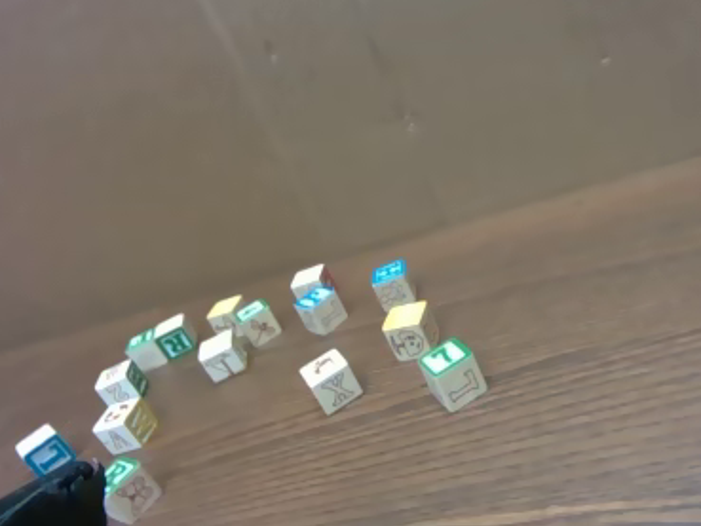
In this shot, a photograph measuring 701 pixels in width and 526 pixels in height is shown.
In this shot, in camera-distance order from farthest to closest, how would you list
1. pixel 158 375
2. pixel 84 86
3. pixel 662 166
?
1. pixel 84 86
2. pixel 158 375
3. pixel 662 166

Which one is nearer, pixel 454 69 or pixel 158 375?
pixel 454 69

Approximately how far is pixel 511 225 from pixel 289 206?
0.250 metres

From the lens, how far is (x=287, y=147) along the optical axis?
659mm

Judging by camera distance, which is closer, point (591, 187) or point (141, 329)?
point (591, 187)

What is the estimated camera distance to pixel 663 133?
1.760 feet

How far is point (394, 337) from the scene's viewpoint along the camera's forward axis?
17.80 inches

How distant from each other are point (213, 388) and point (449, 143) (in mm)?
318

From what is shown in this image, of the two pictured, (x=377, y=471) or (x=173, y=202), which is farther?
(x=173, y=202)

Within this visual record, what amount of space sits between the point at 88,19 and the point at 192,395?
390 millimetres

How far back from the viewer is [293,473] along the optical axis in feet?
1.335

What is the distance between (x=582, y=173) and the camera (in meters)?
0.579

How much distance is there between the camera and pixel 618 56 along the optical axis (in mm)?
518

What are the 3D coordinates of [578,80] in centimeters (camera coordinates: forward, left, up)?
(53.8, -20.6, 16.6)

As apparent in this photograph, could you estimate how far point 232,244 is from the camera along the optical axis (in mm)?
745

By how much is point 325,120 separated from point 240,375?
0.263m

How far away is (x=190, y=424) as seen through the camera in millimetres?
524

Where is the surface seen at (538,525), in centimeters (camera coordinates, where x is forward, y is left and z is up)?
(28.7, -9.1, -12.8)

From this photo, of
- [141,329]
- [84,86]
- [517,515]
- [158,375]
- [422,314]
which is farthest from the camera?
[141,329]

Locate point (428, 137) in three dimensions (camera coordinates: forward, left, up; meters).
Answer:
(0.608, -0.078, 0.124)

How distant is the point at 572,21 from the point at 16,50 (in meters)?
0.568

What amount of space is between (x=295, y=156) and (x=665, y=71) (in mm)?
370

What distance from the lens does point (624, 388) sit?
1.101ft
